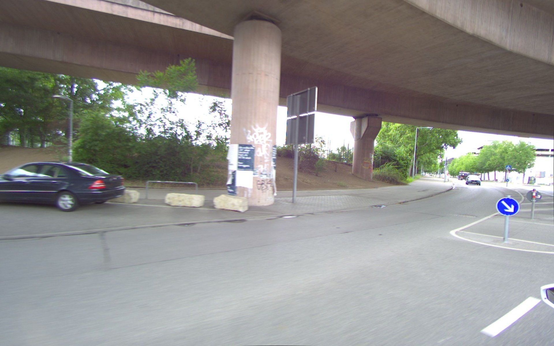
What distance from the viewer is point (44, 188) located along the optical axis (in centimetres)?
852

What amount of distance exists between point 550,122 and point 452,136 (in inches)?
892

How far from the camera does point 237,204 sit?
9.96m

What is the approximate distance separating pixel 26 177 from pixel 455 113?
108ft

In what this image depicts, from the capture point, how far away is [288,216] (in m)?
9.26

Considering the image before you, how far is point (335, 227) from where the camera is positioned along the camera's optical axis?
7.67 metres

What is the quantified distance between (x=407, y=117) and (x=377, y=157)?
7585 millimetres

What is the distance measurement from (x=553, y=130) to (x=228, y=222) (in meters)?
37.1

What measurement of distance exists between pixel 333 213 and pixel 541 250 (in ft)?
18.0

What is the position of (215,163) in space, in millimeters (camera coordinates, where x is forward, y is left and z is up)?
(19998, 4447, 780)

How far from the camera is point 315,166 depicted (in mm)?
23521

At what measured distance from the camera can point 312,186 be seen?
18.5 m

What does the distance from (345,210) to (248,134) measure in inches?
187

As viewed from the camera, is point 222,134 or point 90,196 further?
point 222,134

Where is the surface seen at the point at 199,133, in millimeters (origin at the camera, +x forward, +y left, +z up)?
(19056, 5323, 2699)

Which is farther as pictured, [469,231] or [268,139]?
[268,139]

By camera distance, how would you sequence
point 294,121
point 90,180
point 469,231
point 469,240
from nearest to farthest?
1. point 469,240
2. point 469,231
3. point 90,180
4. point 294,121

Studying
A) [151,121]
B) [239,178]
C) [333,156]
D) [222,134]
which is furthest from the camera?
[333,156]

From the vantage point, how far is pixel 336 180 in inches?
880

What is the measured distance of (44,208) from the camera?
8.53 meters

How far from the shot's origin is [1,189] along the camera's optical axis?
341 inches

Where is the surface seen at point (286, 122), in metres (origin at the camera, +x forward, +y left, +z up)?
(13.71, -0.33, 2.44)

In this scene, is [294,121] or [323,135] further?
[323,135]
